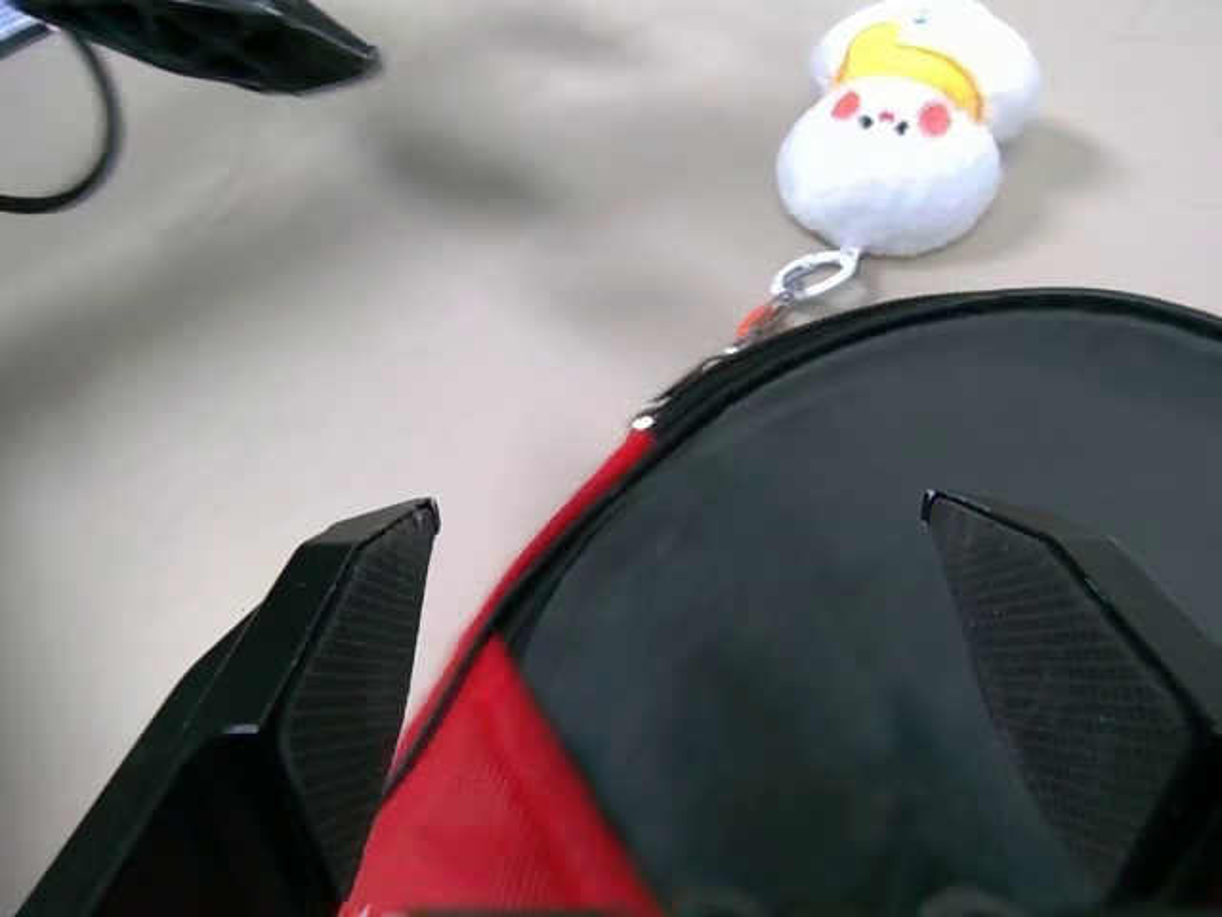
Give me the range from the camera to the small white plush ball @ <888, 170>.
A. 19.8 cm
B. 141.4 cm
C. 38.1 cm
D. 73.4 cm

A

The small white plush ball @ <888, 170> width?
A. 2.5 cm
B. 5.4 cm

B

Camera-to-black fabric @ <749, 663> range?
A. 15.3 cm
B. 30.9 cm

A

